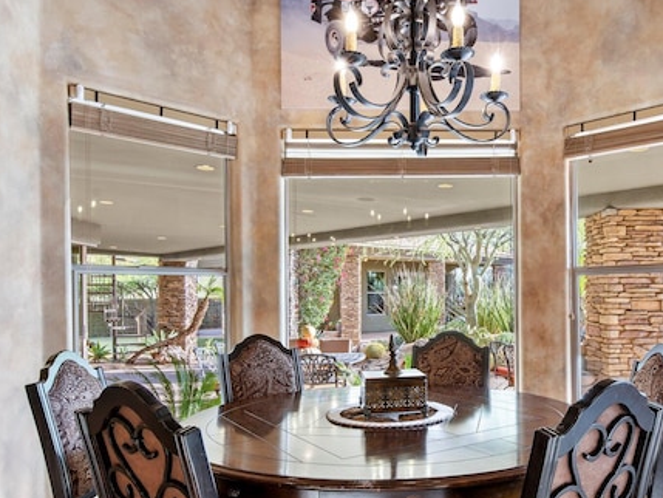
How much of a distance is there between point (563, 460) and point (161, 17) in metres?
3.06

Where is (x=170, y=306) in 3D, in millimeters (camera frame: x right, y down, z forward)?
(-929, 342, 3612)

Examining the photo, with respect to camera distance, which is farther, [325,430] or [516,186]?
[516,186]

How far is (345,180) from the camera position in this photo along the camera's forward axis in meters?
3.91

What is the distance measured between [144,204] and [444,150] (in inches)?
72.1

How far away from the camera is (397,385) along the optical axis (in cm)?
227

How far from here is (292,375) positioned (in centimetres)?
315

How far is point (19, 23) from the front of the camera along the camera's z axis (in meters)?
2.84

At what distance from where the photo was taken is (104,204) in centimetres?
334

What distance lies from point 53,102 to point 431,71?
1804mm

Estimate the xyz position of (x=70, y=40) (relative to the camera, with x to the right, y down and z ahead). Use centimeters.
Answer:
(-125, -100, 309)

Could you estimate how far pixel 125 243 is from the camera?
3.43 metres

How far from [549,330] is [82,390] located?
254 centimetres

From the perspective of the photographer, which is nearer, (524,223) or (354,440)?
(354,440)

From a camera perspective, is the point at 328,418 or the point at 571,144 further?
the point at 571,144

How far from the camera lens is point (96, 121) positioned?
3167 mm

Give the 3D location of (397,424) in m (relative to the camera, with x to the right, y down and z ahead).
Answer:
(0.24, 0.63, 2.12)

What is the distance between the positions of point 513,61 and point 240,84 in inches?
66.4

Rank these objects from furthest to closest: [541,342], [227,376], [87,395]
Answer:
1. [541,342]
2. [227,376]
3. [87,395]

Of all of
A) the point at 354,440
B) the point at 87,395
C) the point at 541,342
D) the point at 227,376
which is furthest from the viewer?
the point at 541,342

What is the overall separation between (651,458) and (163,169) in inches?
115

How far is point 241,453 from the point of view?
1.85 metres

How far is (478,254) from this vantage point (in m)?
3.89
